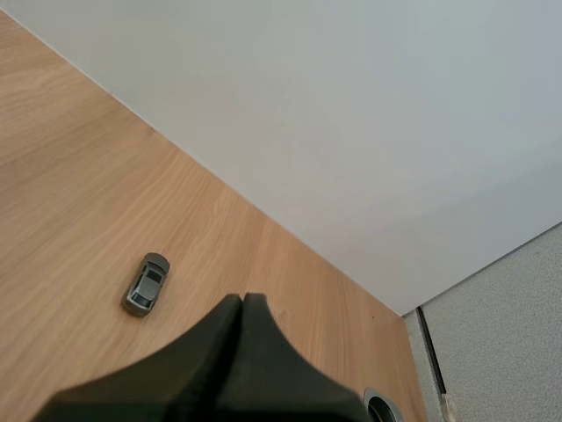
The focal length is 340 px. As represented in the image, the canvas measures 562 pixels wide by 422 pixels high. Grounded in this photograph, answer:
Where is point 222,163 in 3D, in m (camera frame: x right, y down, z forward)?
(-0.090, -0.076, 0.504)

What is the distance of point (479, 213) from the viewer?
19.42 inches

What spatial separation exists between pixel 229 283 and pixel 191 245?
0.062 meters

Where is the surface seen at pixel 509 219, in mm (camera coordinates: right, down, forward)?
(330, 7, 492)

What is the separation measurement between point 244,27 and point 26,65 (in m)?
0.260

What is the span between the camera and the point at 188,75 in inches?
17.35

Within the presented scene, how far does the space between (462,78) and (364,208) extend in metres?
0.211

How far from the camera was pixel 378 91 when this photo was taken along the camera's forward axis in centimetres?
42.1

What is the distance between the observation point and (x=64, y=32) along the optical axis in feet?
1.419

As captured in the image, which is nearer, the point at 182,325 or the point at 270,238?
the point at 182,325

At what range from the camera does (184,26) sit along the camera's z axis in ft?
1.344

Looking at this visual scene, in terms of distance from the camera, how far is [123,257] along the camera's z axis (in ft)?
1.067

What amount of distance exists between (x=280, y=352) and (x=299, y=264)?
17.60 inches

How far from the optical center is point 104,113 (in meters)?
0.433

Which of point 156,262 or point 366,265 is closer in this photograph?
point 156,262

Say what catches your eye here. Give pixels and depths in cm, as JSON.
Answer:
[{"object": "small grey toy car", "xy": [147, 283], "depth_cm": 30.1}]

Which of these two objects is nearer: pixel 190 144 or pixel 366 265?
pixel 190 144

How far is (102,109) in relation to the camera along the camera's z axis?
0.437 meters
